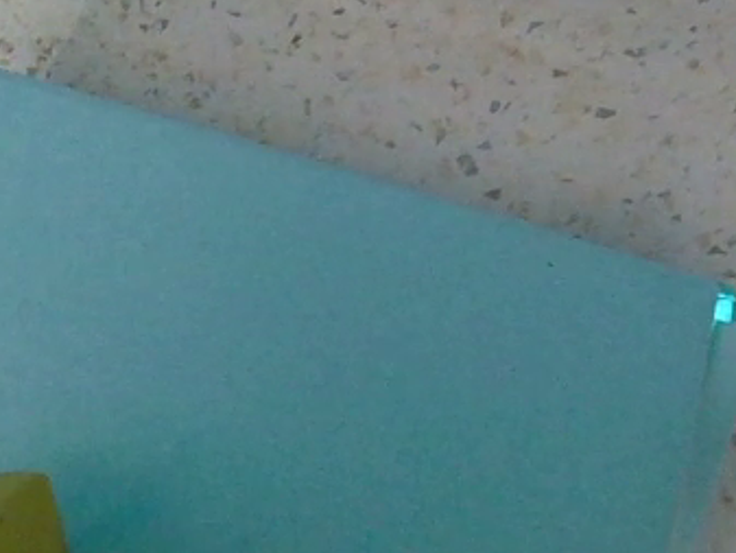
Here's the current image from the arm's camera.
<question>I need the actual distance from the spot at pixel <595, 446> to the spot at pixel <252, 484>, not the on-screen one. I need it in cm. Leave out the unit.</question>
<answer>4.1</answer>
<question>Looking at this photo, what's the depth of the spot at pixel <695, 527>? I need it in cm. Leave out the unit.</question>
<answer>15.7</answer>
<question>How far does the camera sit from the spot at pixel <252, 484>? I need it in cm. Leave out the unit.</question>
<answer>10.3</answer>
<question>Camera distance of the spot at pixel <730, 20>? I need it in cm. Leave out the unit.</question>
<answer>15.4</answer>
